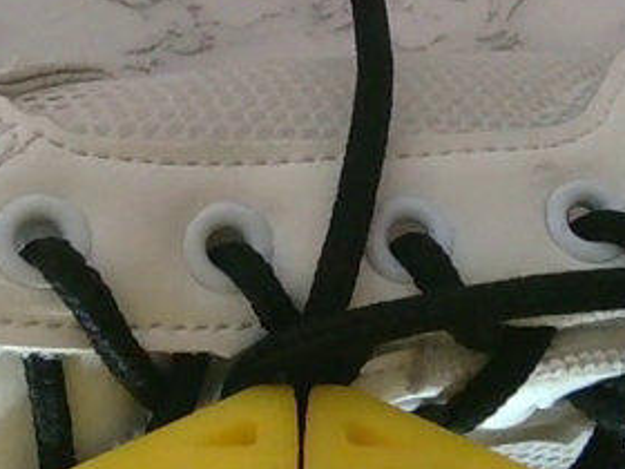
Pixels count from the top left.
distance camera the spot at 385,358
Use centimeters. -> ~9.1 cm
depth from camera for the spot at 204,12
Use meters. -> ~0.152 m
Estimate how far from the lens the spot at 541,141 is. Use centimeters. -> ~9.9 cm
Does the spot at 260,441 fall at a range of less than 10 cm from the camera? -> yep
